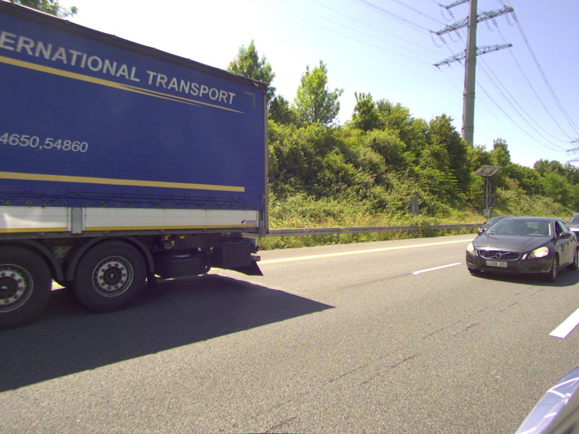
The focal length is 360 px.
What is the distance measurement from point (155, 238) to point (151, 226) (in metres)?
0.57

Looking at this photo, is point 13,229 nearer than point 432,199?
Yes

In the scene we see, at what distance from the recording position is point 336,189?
1013 inches

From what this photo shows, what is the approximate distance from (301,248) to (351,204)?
10.7 m

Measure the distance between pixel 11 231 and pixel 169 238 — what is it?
7.59 feet

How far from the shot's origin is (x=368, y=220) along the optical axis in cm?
2203

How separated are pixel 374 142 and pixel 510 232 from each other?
1029 inches

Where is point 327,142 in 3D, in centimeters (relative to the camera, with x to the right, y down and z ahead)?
(355, -674, 3386)

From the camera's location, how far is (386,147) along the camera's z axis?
36.0 meters

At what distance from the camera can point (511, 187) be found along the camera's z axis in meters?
63.1

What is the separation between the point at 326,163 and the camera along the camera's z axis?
27.1m

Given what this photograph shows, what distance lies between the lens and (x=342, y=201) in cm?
2493

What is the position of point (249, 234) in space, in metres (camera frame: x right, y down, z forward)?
(-0.84, 0.36, 7.55)

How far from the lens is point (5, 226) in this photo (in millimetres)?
4522

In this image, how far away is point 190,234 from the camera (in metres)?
6.48

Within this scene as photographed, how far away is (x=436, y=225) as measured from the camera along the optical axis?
26892mm

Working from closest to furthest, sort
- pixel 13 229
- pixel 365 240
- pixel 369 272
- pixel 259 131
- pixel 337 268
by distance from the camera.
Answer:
pixel 13 229 → pixel 259 131 → pixel 369 272 → pixel 337 268 → pixel 365 240

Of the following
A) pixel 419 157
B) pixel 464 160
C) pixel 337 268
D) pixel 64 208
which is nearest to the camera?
pixel 64 208

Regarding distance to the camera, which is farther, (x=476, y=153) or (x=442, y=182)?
(x=476, y=153)

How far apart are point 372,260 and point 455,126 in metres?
42.1

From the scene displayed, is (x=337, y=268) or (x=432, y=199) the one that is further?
(x=432, y=199)

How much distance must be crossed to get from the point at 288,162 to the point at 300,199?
400cm

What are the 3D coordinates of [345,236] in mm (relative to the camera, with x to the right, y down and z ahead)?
(2968, 1000, 19234)
